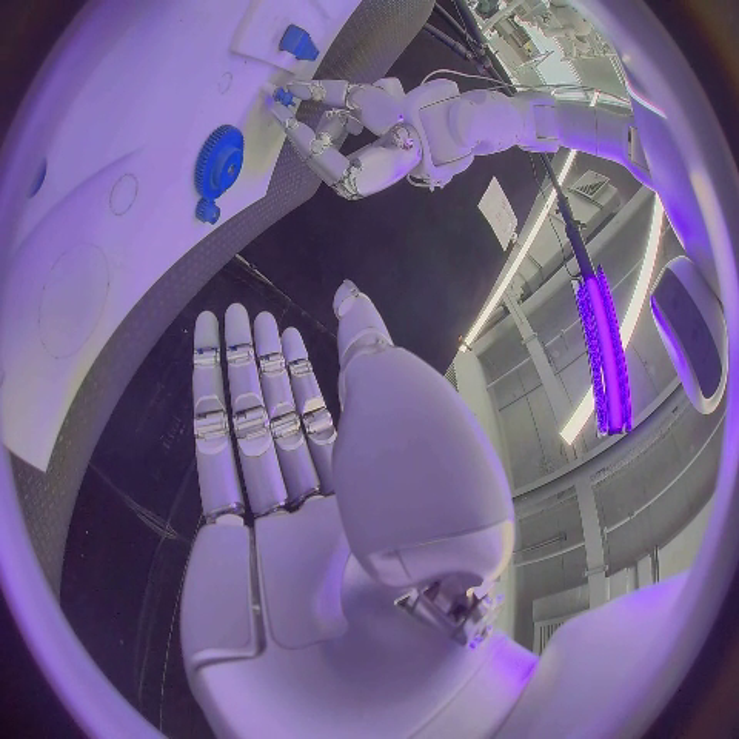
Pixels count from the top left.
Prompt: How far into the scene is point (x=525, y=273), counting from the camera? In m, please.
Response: 2.486 metres.

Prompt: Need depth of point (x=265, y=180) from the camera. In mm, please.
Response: 258 millimetres.

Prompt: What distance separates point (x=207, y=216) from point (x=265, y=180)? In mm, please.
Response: 157 millimetres.

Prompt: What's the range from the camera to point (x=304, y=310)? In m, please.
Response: 0.918 metres.

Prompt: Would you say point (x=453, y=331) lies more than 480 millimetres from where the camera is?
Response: Yes.

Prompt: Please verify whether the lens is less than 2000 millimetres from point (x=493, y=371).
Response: No.

